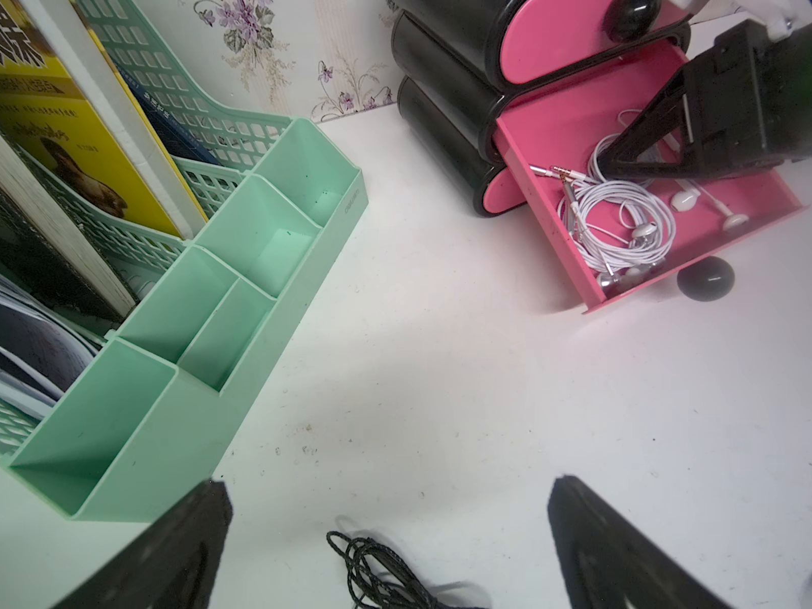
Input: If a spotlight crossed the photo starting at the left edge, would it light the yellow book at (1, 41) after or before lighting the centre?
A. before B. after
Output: A. before
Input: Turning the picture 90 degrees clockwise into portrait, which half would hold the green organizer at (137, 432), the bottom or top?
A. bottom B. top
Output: B. top
